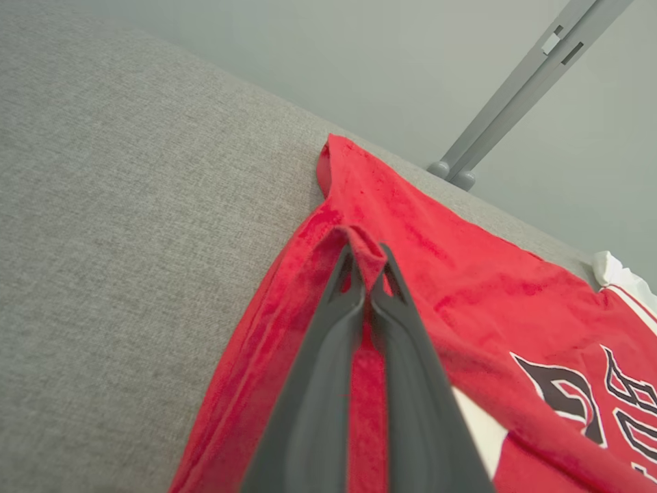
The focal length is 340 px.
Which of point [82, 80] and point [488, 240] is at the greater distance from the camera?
Point [488, 240] is deeper.

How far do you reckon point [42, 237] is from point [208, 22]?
17.5 inches

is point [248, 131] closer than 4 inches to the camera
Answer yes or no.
no

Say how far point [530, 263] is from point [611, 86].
approx 16.3 inches

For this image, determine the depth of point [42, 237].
Maybe 4.8 inches.

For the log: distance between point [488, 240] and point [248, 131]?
Looks like 6.9 inches.

